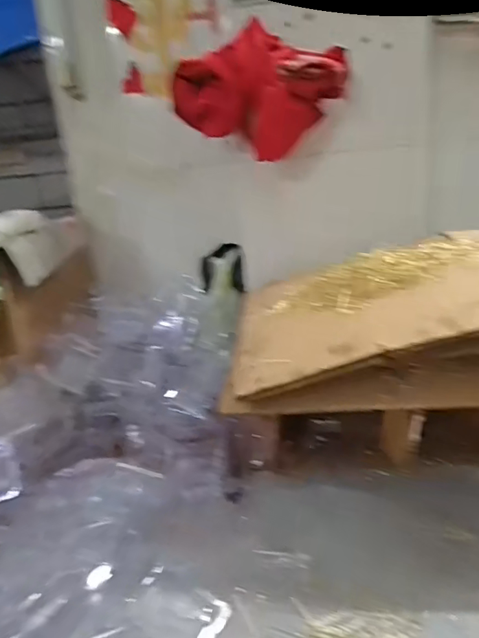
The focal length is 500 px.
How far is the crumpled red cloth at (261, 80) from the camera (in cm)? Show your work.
Opposite edges: (179, 62), (316, 124)
Actual span: about 23.3 cm
Span in pixels = sqrt((316 - 179)^2 + (124 - 62)^2) = 150 px
Distance from the camera = focal length * actual span / span in pixels = 500 * 23.3 / 150 = 77.7 cm
